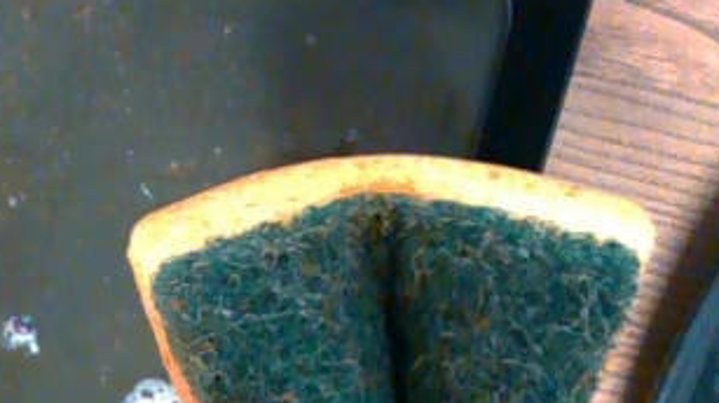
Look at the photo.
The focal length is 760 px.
What's the depth to the spot at pixel (333, 71) (cm)? Answer in a sentence.
In this image, the depth of the spot at pixel (333, 71) is roughly 19.8 cm.

From the spot at pixel (144, 343), how far is the spot at pixel (556, 195) (cm)? Answer in a sentence.
Measured in 3D, the distance from the spot at pixel (144, 343) to the spot at pixel (556, 195) is 14.5 cm.

depth of the spot at pixel (680, 366)
(Unit: cm) Answer in a sentence.
The camera depth at the spot at pixel (680, 366) is 20.1 cm.

Which of these is closer to the viewer: the spot at pixel (556, 195) or the spot at pixel (474, 106)? Answer in a sentence.
Between the spot at pixel (556, 195) and the spot at pixel (474, 106), the lens is nearest to the spot at pixel (556, 195).

